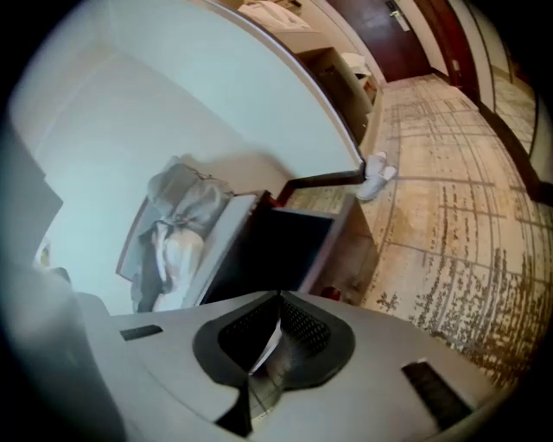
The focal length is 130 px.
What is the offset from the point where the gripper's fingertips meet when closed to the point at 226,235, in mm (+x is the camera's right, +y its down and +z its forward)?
(-150, -21, 295)

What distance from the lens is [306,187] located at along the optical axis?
1073mm

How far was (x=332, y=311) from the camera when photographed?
0.069m

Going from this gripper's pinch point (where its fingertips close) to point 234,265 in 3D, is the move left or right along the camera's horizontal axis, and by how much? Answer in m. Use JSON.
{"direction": "left", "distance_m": 0.122}

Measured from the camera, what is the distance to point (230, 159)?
0.877 metres

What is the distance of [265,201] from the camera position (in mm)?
410

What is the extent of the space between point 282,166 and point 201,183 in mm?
678

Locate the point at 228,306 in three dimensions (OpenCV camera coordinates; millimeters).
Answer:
(-31, 53, 75)

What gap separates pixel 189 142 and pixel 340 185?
1.067 metres

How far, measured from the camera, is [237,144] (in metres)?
0.885

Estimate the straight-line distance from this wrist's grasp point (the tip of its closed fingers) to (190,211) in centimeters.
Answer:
58.4

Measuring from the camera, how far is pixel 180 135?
0.655m

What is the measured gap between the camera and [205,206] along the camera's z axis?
54.9 cm

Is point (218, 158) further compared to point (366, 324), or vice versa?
point (218, 158)

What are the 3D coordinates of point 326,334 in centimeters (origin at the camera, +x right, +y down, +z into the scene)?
(2.6, 5.7, 5.3)

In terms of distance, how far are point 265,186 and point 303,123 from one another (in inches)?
23.04

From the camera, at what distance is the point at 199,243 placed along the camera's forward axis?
477 mm

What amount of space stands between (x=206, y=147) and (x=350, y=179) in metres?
0.976

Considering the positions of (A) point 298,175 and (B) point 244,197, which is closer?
(B) point 244,197

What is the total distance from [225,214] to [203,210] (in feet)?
0.413

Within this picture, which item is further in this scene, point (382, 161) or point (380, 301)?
point (382, 161)

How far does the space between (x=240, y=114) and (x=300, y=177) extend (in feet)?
2.110

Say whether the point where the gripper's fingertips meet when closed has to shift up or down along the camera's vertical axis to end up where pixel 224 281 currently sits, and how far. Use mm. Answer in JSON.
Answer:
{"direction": "down", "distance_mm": 126}

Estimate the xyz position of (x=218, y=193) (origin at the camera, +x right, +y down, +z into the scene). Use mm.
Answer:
(-270, -147, 572)

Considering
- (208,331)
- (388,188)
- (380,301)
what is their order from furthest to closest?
(388,188)
(380,301)
(208,331)

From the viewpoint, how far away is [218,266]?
0.363m

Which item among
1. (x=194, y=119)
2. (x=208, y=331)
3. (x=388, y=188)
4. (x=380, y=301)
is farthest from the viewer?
(x=194, y=119)
